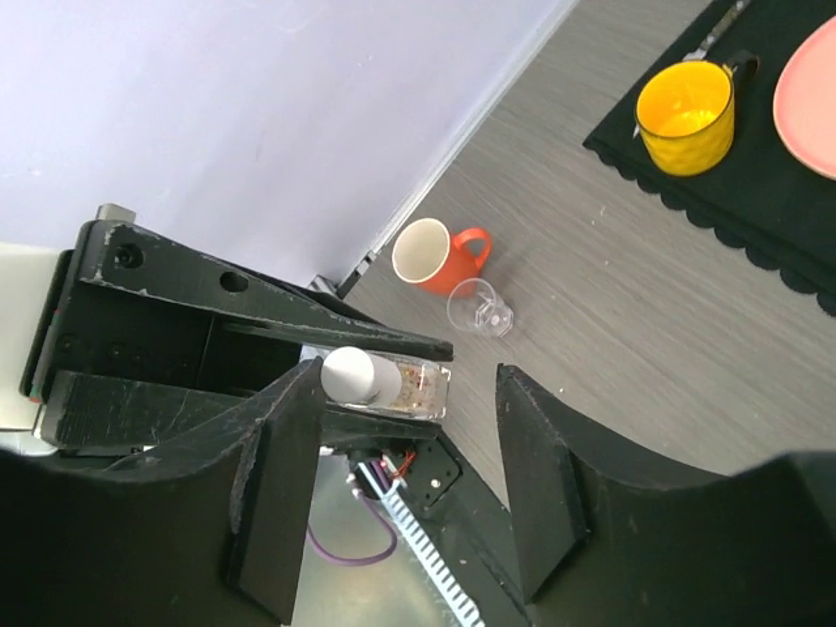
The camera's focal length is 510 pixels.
Prompt: Is pulling the yellow mug near (686, 103) to the right in the photo a way to move it away from the bottle near (399, 385)?
Response: yes

Prompt: Cutting the print down the middle and keeping only the right piece, would you still have most of the cream-and-pink plate near (805, 92)?
Response: yes

Prompt: To drag the yellow mug near (686, 103) away from the bottle near (399, 385), should I pull it leftward in the picture?
Response: no

